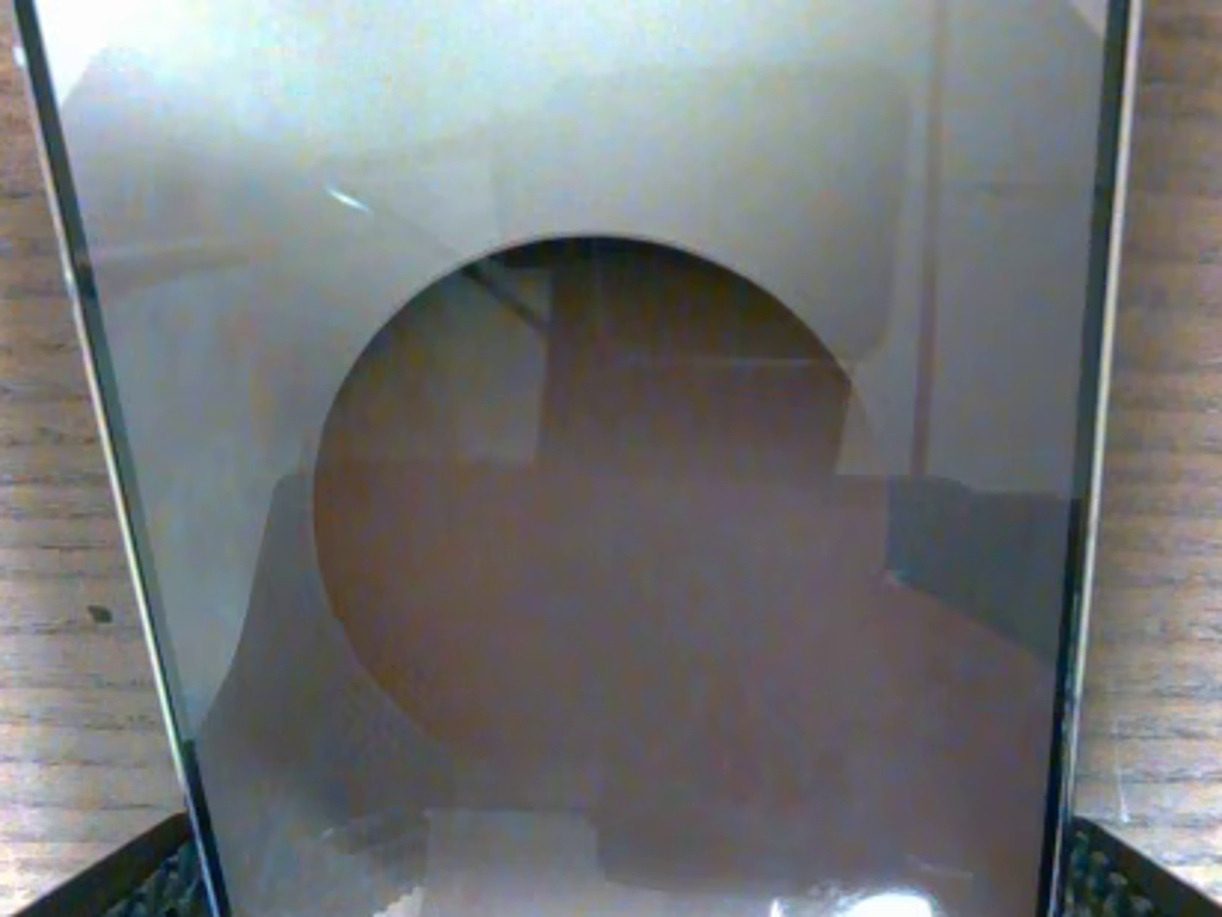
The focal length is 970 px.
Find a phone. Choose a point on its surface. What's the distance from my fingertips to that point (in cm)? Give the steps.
Where the fingertips would meet: pixel (627, 876), depth: about 9.5 cm
Phone: pixel (591, 295), depth: about 7.7 cm
Forward = object depth - fingertip depth = 7.7 - 9.5 = -1.8 cm
Right of the fingertips: about -0.3 cm
Down from the fingertips: about -5.3 cm
Total distance = sqrt(forward^2 + right^2 + down^2) = sqrt((-1.8)^2 + (-0.3)^2 + (-5.3)^2) = 5.6 cm
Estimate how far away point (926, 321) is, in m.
0.078
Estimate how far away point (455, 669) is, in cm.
8.8
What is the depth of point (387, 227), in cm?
7.6
